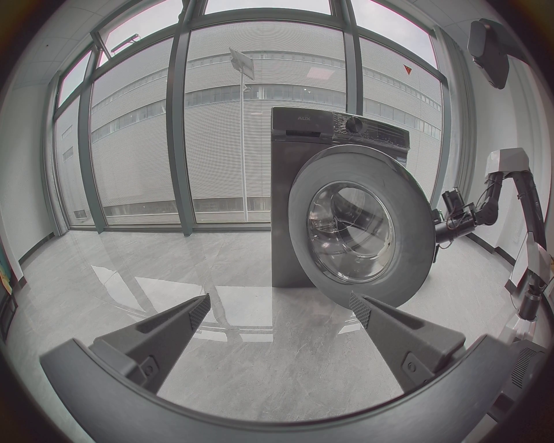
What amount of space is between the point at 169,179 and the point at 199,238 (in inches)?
24.97

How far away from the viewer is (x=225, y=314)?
0.617m

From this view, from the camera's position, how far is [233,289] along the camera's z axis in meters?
0.762

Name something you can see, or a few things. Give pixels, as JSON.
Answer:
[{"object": "door", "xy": [361, 231]}]

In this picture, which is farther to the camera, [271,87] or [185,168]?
[185,168]

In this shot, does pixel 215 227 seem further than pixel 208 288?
Yes

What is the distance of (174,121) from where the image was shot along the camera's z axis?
89.9cm

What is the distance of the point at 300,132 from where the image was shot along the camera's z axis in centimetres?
46.0

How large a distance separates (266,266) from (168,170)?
3.993 feet

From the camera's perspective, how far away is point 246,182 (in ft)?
4.139

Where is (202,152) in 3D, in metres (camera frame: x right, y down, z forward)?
(-0.632, -0.591, 1.131)

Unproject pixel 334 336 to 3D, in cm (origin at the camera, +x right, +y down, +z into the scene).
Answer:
(24.8, 49.0, 51.7)

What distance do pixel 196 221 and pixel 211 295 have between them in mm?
913

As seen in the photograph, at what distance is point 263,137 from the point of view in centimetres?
110.9

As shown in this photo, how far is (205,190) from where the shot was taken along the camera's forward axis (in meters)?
1.271

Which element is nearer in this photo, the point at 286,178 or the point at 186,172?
the point at 286,178

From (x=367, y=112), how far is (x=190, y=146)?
161.3cm

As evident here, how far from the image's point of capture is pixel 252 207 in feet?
4.449
